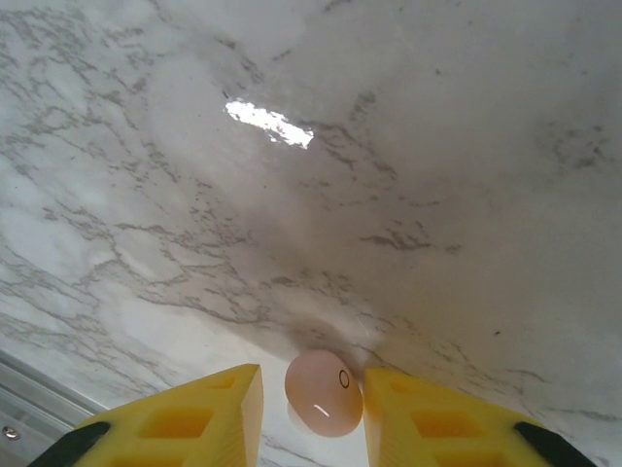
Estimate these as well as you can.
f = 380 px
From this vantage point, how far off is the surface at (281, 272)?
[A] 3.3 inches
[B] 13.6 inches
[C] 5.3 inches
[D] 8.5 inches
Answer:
[A]
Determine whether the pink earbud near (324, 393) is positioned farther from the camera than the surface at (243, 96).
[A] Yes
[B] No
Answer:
[A]
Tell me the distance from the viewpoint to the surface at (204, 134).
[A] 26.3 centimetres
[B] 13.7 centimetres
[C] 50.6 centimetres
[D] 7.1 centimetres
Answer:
[D]
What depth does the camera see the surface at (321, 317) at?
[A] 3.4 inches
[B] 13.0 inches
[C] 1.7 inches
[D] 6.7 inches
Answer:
[A]
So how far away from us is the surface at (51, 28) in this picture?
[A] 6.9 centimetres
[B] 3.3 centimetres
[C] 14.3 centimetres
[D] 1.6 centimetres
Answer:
[A]
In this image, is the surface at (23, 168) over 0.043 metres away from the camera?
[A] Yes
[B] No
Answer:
[A]
